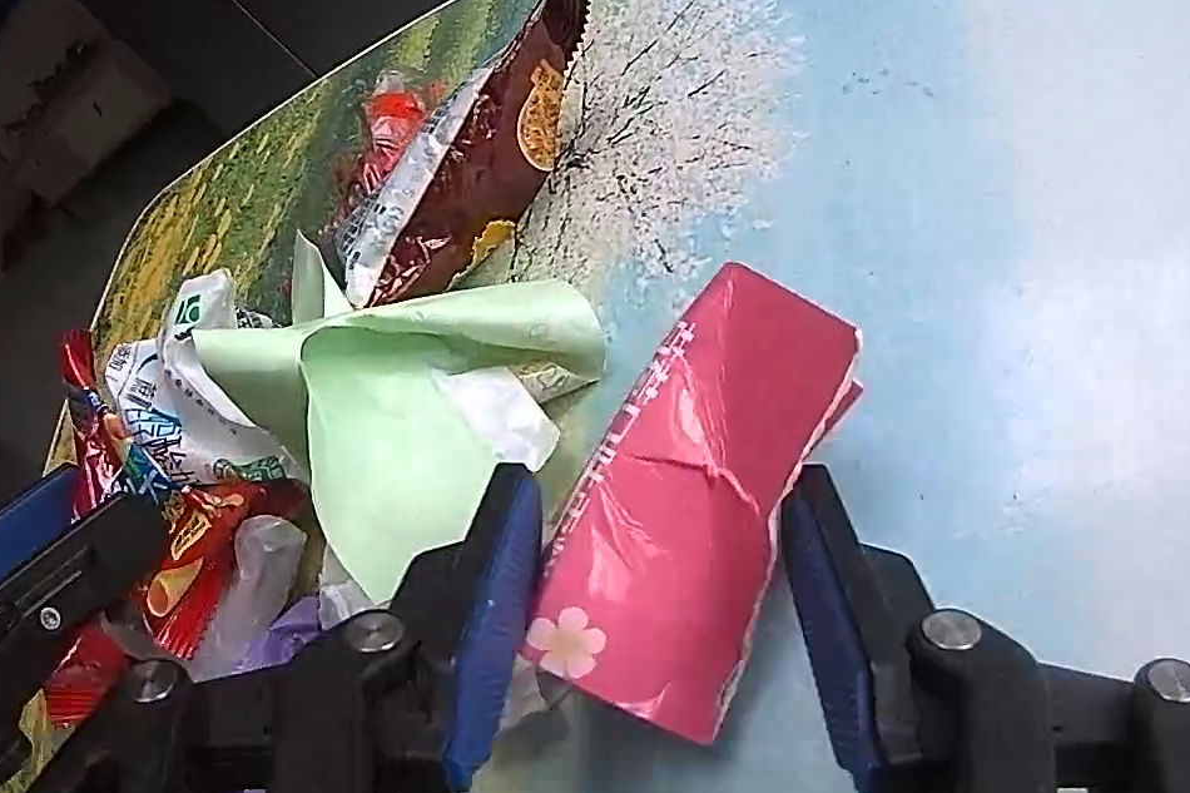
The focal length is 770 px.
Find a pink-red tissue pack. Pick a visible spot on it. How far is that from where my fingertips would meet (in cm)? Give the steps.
Where the fingertips would meet: pixel (666, 503), depth ≈ 12.9 cm
Pink-red tissue pack: pixel (662, 556), depth ≈ 10.8 cm
Ahead = object depth - fingertip depth = 10.8 - 12.9 = -2.1 cm
Right of the fingertips ≈ -0.1 cm
Down from the fingertips ≈ 0.2 cm
Straight-line distance = √(ahead² + right² + down²) = √((-2.1)² + (-0.1)² + 0.2²) = 2.1 cm
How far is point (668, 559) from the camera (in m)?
0.107
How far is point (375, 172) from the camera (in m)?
0.231
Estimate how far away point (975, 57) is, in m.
0.162
